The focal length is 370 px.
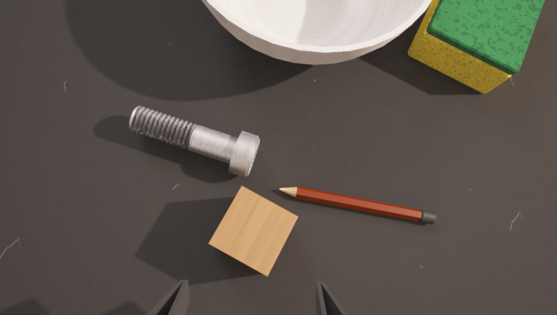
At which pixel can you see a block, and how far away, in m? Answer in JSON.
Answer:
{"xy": [253, 230], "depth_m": 0.184}

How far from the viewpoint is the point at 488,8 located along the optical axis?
0.23 metres

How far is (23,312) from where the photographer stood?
19.3 centimetres

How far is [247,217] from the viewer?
185mm

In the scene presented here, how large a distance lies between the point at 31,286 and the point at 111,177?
0.07 m

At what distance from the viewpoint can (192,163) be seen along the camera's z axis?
0.729 ft

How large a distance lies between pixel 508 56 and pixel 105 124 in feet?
0.80

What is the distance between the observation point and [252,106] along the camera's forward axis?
0.23 meters

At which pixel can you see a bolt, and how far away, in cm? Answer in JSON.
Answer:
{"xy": [198, 138], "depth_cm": 20.6}

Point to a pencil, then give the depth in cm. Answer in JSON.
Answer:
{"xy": [361, 204], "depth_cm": 21.9}

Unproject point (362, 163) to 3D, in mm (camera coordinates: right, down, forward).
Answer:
(52, 3, 233)

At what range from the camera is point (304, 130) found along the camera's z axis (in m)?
0.23

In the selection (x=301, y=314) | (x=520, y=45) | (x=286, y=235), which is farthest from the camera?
(x=520, y=45)

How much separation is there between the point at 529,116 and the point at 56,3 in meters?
0.32

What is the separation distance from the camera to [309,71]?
24.5 centimetres

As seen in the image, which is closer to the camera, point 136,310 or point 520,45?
point 136,310

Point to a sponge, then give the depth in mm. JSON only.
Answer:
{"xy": [476, 39], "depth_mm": 225}

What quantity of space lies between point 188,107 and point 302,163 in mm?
78

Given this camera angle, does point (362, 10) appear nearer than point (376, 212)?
No

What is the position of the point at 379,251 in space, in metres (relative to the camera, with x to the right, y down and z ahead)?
(0.059, 0.055, 0.219)

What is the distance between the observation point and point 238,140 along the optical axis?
203mm
